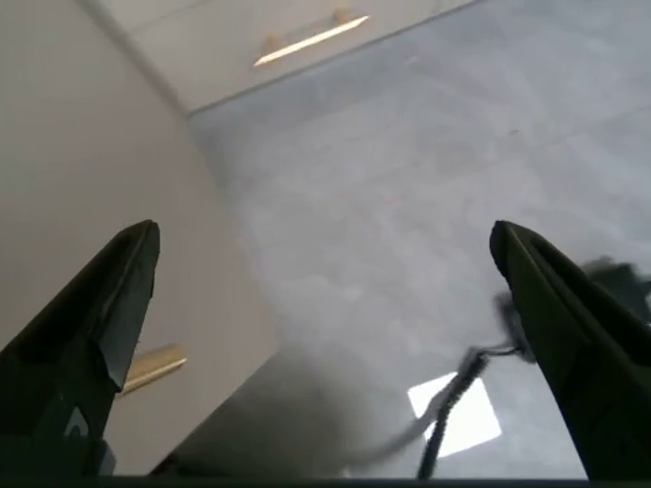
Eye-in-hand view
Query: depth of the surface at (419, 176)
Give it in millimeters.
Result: 793
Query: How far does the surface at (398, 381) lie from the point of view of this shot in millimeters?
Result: 709
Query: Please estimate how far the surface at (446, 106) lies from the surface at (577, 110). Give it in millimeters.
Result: 226
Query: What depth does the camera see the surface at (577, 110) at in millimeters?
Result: 811
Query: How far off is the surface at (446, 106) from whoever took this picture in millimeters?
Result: 813
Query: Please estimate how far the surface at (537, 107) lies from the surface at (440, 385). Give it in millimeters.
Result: 518
